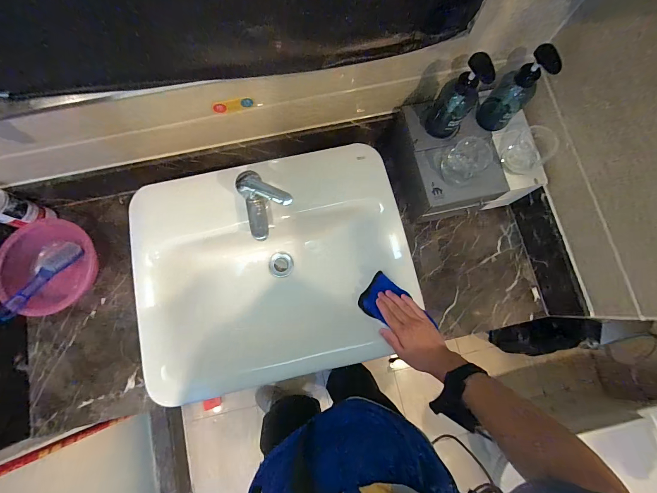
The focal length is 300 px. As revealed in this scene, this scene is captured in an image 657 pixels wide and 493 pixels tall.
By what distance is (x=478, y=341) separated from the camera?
1323 mm

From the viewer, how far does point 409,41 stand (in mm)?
436

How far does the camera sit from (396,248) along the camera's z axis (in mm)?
622

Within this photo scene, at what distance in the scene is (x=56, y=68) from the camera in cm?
41.0

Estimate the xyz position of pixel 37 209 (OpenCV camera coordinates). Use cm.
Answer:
(-63.6, -8.2, 66.3)

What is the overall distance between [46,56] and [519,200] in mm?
879

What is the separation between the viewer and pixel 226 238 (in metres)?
0.704

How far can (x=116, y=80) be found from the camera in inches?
17.86

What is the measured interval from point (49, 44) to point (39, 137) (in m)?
0.234

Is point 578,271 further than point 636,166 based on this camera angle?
Yes

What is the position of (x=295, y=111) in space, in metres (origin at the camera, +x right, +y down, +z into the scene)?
(-0.066, -0.273, 0.611)

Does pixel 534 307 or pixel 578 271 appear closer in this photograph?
pixel 578 271

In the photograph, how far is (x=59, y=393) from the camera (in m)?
0.643

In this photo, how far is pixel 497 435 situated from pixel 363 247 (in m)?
0.390

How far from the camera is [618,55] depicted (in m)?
0.482

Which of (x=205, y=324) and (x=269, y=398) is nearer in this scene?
(x=205, y=324)

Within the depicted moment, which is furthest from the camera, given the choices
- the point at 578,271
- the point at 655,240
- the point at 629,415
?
the point at 629,415

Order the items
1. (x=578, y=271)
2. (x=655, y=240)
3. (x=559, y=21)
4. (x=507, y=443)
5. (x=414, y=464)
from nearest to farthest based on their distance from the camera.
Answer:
(x=507, y=443) < (x=414, y=464) < (x=655, y=240) < (x=559, y=21) < (x=578, y=271)

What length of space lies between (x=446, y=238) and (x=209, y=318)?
1.875ft

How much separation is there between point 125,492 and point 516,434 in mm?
1183

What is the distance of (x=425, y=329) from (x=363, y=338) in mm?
148

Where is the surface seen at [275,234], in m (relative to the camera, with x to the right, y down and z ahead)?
(-0.126, -0.029, 0.724)

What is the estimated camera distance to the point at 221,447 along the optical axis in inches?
47.45
